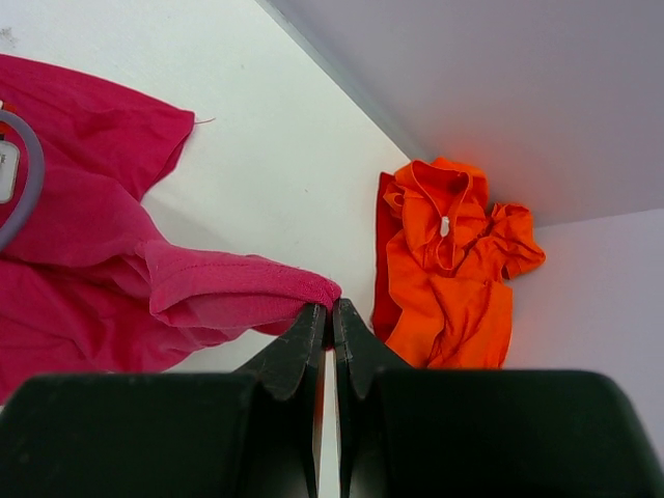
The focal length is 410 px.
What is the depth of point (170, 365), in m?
0.411
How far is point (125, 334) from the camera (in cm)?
39.6
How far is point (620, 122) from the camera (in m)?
0.465
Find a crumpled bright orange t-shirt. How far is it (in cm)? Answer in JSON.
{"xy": [451, 259], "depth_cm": 59.0}
